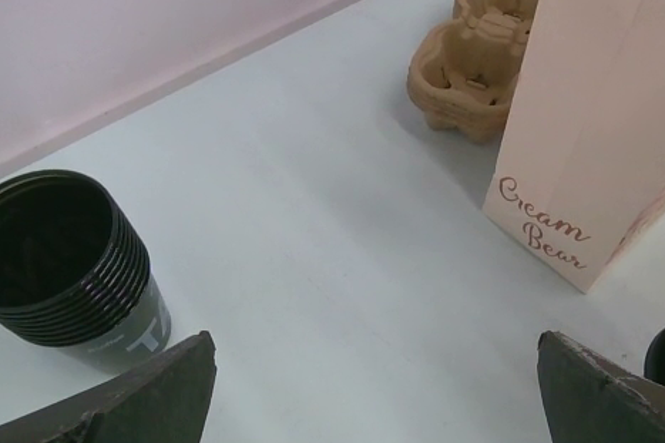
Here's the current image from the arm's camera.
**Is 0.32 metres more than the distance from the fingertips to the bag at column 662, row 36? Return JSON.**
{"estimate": true}

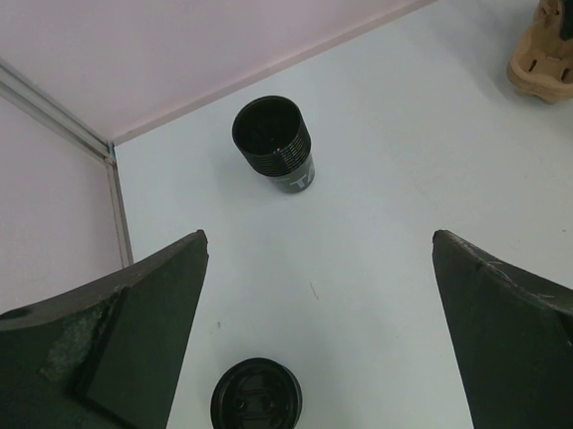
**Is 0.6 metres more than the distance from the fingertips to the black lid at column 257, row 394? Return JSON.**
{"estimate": true}

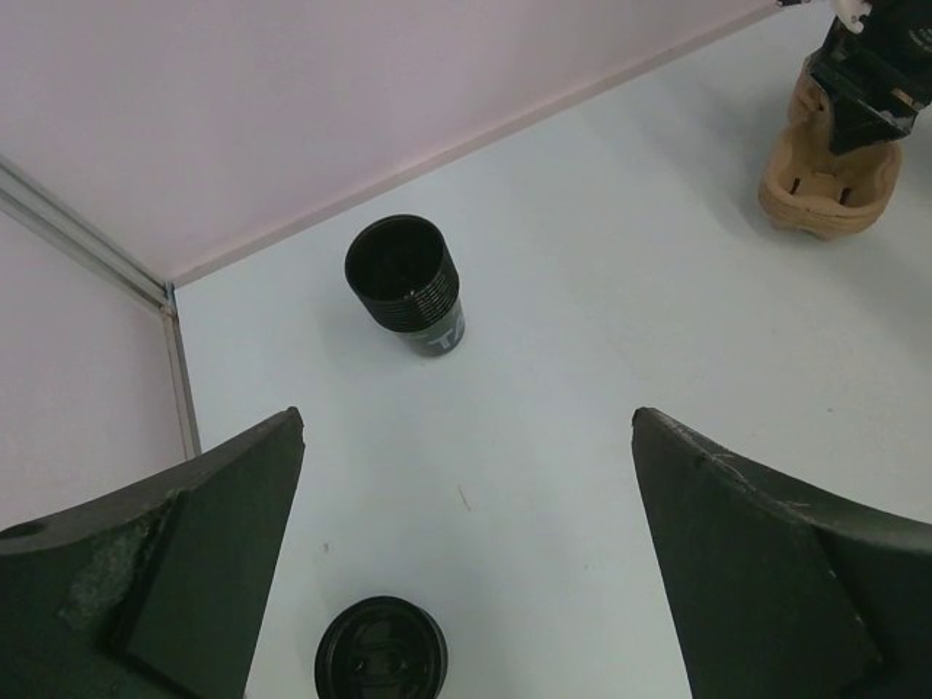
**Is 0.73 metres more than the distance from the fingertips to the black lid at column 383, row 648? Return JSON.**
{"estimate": true}

